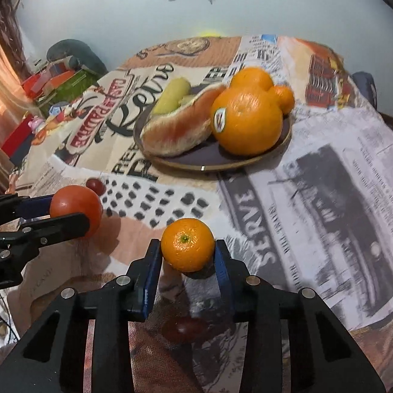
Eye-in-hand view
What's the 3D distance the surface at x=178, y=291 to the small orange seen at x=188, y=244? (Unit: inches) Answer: 1.8 inches
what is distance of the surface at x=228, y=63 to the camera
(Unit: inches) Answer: 13.5 inches
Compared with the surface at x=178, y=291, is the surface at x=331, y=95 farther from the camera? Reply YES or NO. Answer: YES
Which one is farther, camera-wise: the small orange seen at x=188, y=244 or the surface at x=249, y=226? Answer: The surface at x=249, y=226
